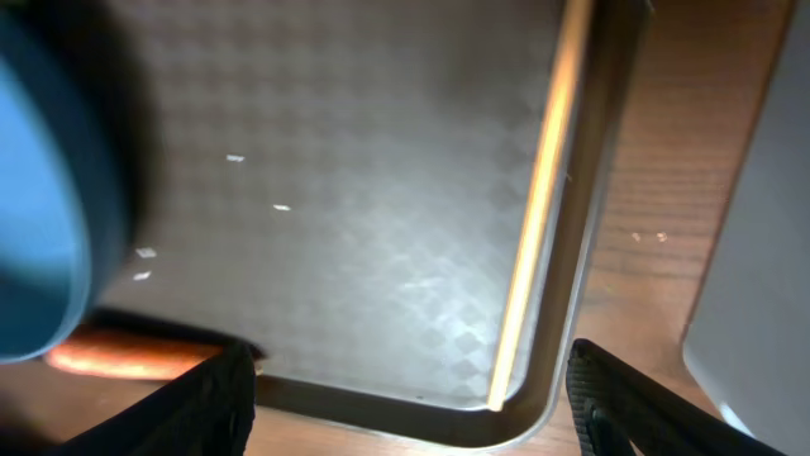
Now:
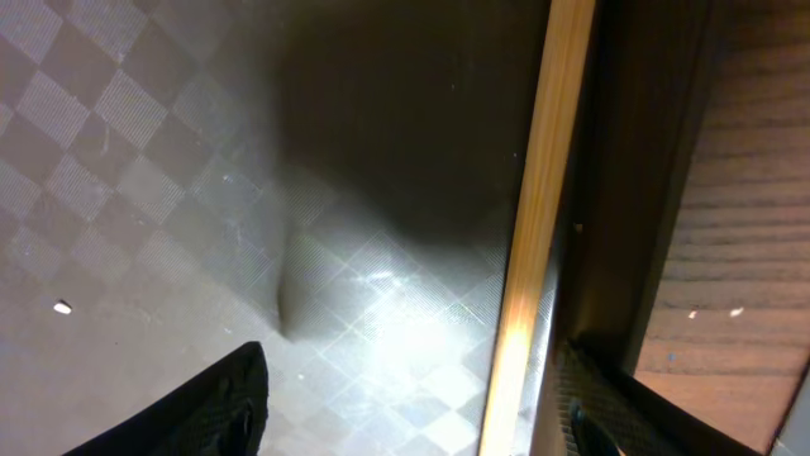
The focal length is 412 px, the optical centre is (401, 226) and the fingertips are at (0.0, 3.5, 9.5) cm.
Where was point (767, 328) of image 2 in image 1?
[681, 248]
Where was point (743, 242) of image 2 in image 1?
[664, 192]
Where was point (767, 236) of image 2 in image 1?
[679, 190]
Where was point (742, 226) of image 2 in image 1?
[663, 183]
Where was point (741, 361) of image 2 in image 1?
[666, 268]
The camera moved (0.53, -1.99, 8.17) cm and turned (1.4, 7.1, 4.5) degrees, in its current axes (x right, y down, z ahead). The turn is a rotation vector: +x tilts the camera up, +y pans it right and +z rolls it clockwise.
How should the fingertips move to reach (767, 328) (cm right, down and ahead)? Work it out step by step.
In image 1: (681, 248)
Lens distortion: small
Corrected for the turn = (681, 248) rotated by (-1.4, -7.1, -4.5) degrees = (613, 238)
Parallax in x = 613 - 767 = -154 px
Pixels from centre = 613 - 401 = 212 px
Depth = (focal length * move right - pixels from centre * move ahead) / parallax = (412 * 0.53 - 212 * 8.17) / (-154) = (218.36 - 1732.04) / (-154) = -1513.68 / (-154) = 9.8 cm
Right of the camera = (x - centre x) * depth / focal length = (767 - 401) * 9.8 / 412 = 8.7 cm
Down from the camera = (y - centre y) * depth / focal length = (328 - 226) * 9.8 / 412 = 2.4 cm
Offset = (right, down, depth) - fingertips = (8.7, 2.4, 9.8) - (0.0, 3.5, 9.5) = (8.7, -1.1, 0.3) cm
If I closed now, would that point be between the fingertips? no
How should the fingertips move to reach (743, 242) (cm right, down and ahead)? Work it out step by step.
In image 1: (664, 192)
Lens distortion: small
Corrected for the turn = (664, 192) rotated by (-1.4, -7.1, -4.5) degrees = (594, 187)
Parallax in x = 594 - 743 = -149 px
Pixels from centre = 594 - 401 = 193 px
Depth = (focal length * move right - pixels from centre * move ahead) / parallax = (412 * 0.53 - 193 * 8.17) / (-149) = (218.36 - 1576.81) / (-149) = -1358.45 / (-149) = 9.1 cm
Right of the camera = (x - centre x) * depth / focal length = (743 - 401) * 9.1 / 412 = 7.6 cm
Down from the camera = (y - centre y) * depth / focal length = (242 - 226) * 9.1 / 412 = 0.4 cm
Offset = (right, down, depth) - fingertips = (7.6, 0.4, 9.1) - (0.0, 3.5, 9.5) = (7.6, -3.1, -0.4) cm
If I closed now, would that point be between the fingertips? no
